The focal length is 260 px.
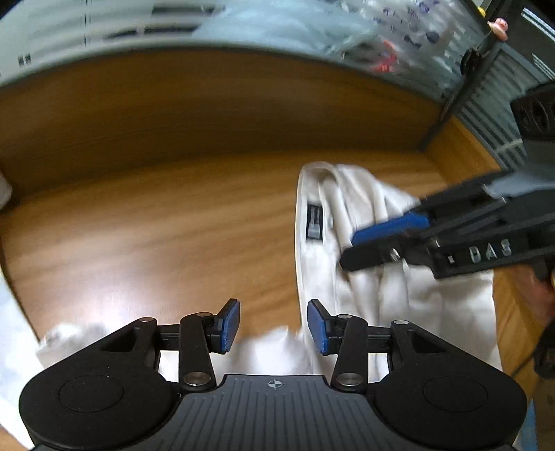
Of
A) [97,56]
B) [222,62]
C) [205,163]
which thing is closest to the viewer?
[97,56]

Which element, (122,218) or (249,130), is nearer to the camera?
(122,218)

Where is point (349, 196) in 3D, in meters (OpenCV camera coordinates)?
(0.082, -0.045, 0.287)

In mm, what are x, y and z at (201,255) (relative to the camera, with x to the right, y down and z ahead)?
(-64, 17, 208)

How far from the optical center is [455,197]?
159 millimetres

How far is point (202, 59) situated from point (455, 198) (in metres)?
0.249

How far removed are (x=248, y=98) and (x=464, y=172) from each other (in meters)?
0.448

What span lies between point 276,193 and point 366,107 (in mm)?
203

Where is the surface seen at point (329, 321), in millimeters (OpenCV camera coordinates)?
(21, 36, 102)

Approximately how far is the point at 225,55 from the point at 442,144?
1.552 feet

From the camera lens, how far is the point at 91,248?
177mm

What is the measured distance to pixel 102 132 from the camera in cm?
20.4

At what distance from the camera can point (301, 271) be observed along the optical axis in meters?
0.226

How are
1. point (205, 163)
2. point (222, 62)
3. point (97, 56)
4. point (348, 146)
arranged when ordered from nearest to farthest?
point (97, 56), point (222, 62), point (205, 163), point (348, 146)

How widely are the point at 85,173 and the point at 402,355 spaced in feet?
1.027

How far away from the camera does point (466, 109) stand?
37.7 cm

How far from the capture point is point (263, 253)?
0.229 metres

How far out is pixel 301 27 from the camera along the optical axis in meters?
0.205

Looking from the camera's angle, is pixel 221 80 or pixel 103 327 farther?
pixel 221 80

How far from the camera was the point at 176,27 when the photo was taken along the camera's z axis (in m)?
0.157

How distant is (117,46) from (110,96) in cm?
5.2

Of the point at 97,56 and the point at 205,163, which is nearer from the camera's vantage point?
the point at 97,56

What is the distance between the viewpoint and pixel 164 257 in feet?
0.640
